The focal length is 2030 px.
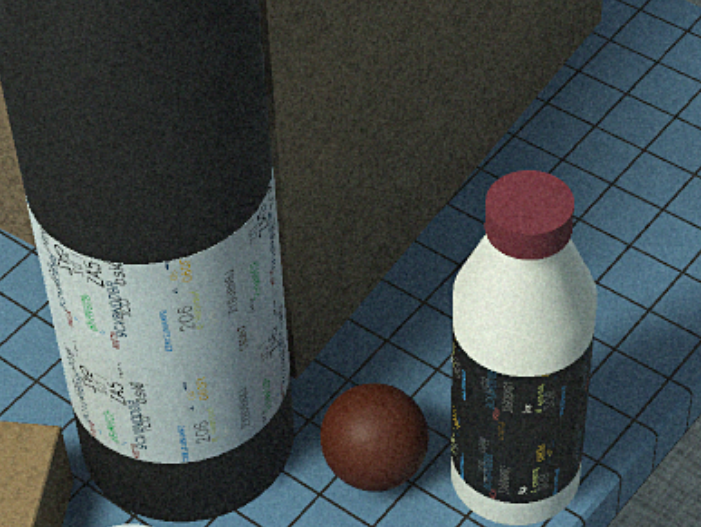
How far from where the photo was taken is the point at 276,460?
0.81 meters

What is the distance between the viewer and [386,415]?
2.566 ft

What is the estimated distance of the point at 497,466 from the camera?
770 millimetres

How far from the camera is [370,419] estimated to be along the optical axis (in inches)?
30.75

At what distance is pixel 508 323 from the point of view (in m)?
0.71

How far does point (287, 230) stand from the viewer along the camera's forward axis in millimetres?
781

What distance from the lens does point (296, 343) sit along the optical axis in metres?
0.83

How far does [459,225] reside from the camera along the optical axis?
35.56 inches

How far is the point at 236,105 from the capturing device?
0.66 metres
